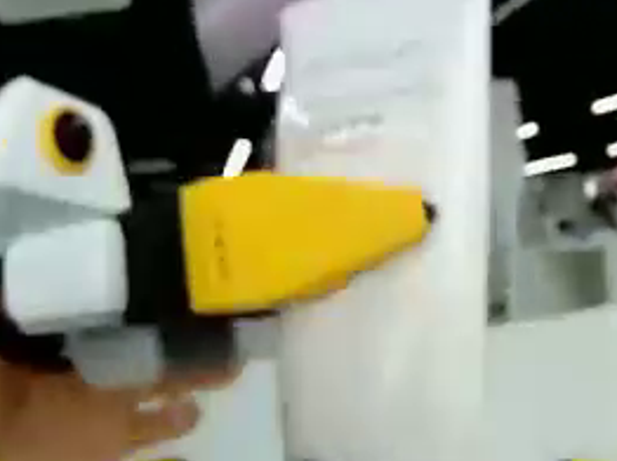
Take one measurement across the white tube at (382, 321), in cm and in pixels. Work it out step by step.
Real span ≈ 4.3 cm
Edges: (280, 320), (483, 322)
Apparent span = √((483 − 280)² + (322 − 320)²) = 203 px
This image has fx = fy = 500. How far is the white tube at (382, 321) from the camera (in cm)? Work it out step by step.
Distance from the camera = focal length × real span ÷ apparent span = 500 × 4.3 ÷ 203 = 10.6 cm
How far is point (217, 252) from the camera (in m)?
0.092
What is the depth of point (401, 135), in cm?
10.1
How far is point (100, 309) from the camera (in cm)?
9.1
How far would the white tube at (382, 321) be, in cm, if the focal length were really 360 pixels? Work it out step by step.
Distance from the camera = focal length × real span ÷ apparent span = 360 × 4.3 ÷ 203 = 7.6 cm
